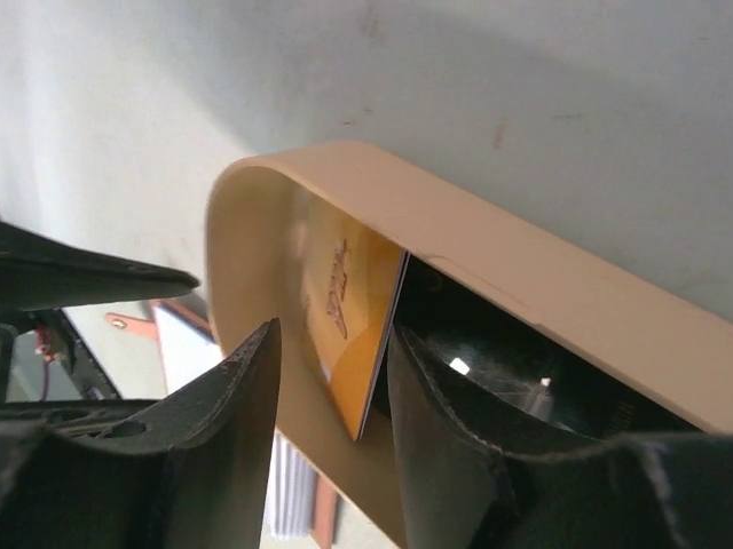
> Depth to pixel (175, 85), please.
223 mm
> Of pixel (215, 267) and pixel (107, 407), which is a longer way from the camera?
Pixel (215, 267)
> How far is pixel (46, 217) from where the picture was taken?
443 mm
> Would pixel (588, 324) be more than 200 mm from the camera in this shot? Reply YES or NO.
NO
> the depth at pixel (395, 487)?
164 mm
